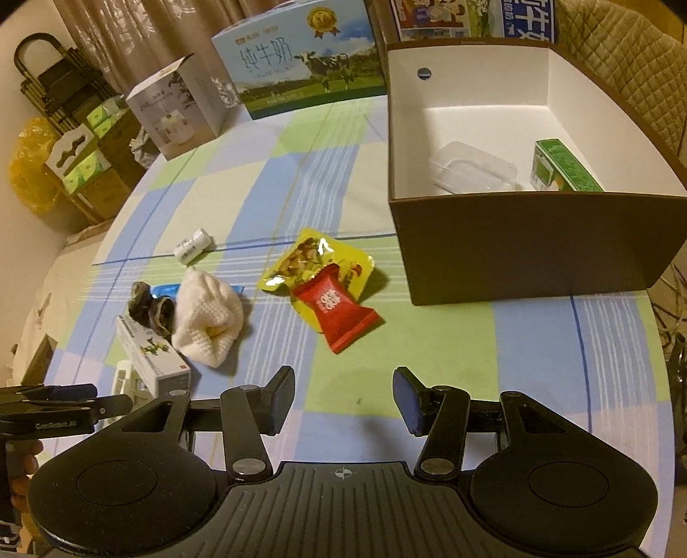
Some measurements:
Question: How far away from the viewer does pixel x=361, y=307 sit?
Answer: about 25.5 cm

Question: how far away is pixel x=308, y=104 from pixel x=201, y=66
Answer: about 25.8 cm

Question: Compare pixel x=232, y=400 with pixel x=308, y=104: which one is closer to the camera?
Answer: pixel x=232, y=400

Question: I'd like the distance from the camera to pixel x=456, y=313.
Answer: about 25.0 cm

